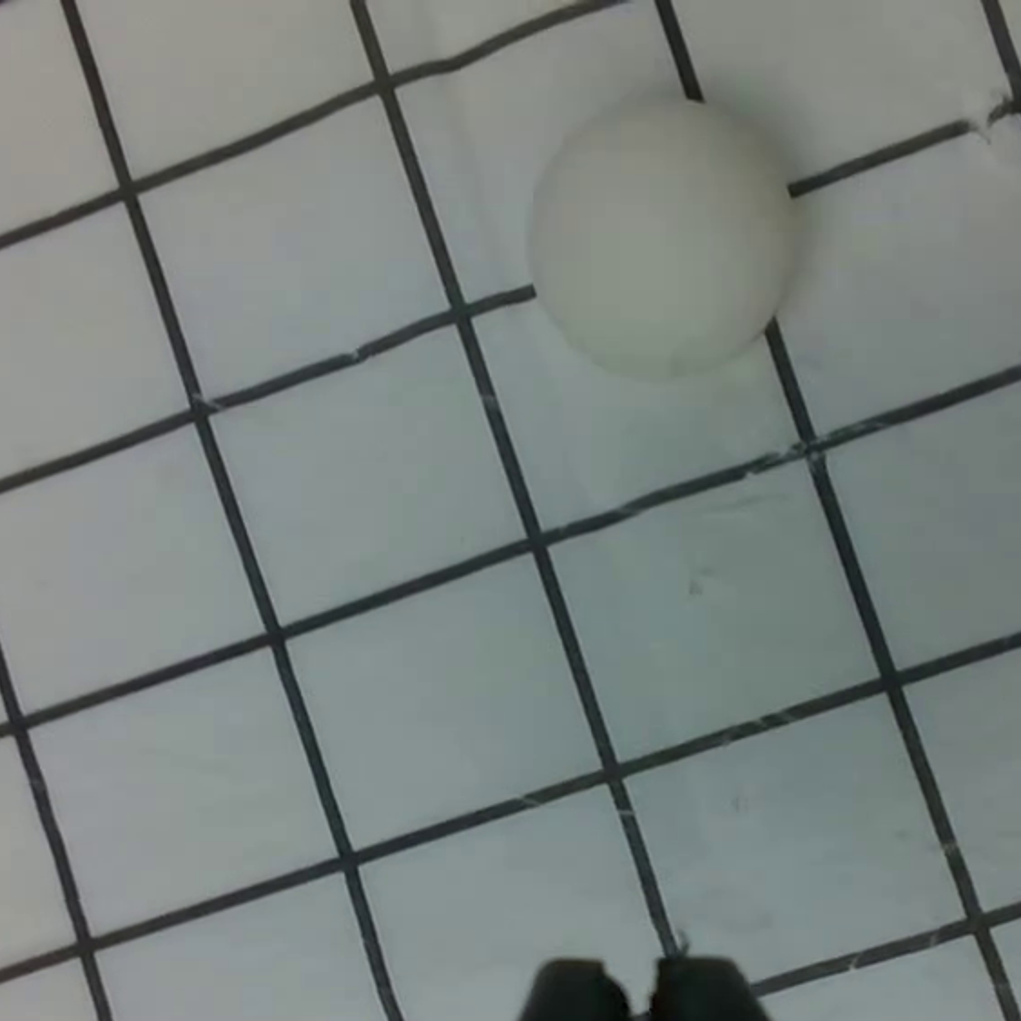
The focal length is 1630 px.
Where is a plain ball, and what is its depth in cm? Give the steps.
Position in the image: (668, 223)
Opposite edges: (662, 100), (662, 376)
Size in the image = 376 - 100 = 276 px
Real size ~ 4.1 cm
Distance = focal length * real size / size in the image = 1630 * 4.1 / 276 = 24.2 cm
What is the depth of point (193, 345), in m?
0.28
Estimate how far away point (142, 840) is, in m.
0.28
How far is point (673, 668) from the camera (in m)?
0.26
